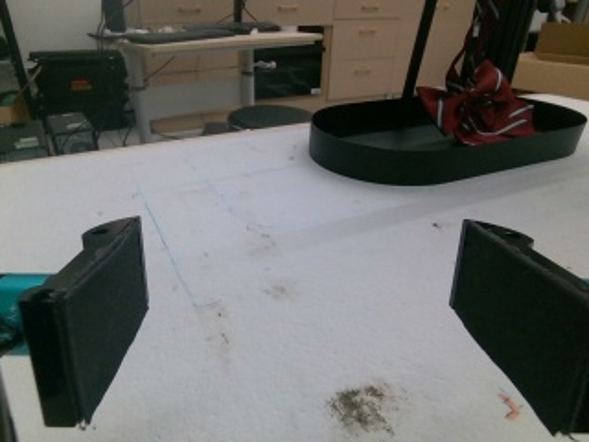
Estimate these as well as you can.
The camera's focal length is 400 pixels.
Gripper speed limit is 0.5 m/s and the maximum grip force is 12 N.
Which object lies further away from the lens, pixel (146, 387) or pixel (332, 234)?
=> pixel (332, 234)
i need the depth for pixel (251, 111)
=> 55.6 inches
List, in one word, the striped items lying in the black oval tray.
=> Cloth
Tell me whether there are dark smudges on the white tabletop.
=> Yes, there are dark smudges.
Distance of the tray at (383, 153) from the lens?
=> 12.8 inches
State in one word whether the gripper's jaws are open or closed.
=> Open
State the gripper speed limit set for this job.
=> The gripper speed limit is 0.5 m/s.
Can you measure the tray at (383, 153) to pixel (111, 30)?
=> 64.6 inches
